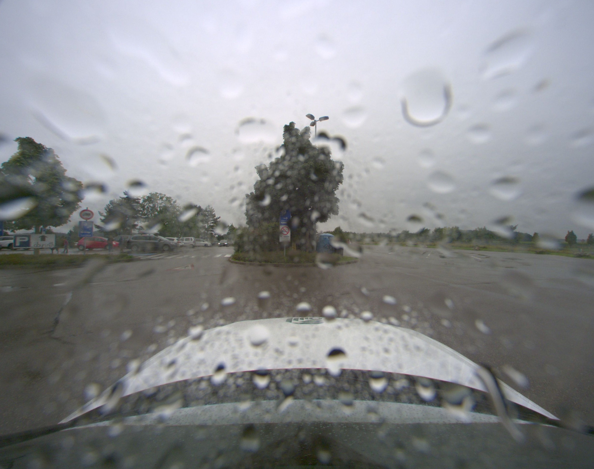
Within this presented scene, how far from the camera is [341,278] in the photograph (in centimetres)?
784

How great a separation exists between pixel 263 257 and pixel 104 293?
6960 mm

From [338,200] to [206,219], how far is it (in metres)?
60.3

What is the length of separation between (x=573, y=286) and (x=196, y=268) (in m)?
13.5

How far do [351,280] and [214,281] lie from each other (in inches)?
178

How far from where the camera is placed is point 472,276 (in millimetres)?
8441

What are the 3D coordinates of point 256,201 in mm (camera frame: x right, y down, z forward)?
(-4559, -3214, 22577)

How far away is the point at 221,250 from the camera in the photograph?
25006 millimetres

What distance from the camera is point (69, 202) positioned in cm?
1254

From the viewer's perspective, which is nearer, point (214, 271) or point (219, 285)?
point (219, 285)

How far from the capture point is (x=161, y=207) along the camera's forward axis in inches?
2530

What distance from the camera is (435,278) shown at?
25.9 ft

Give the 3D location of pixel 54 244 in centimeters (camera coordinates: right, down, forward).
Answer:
(-1367, 62, 1233)

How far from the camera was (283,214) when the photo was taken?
39.8ft

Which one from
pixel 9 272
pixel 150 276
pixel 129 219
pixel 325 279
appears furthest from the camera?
pixel 129 219

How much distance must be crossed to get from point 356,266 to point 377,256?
26.5 ft

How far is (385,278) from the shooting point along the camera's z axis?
7767 millimetres

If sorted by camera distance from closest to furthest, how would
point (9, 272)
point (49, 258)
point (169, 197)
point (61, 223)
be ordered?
point (9, 272)
point (49, 258)
point (61, 223)
point (169, 197)

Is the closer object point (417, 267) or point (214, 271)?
point (214, 271)

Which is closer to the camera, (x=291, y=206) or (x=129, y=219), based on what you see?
(x=291, y=206)

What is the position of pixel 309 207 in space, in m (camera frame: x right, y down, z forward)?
(0.44, -1.41, 12.36)

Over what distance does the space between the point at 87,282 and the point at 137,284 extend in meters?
1.94

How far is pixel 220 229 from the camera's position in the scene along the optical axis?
225 feet
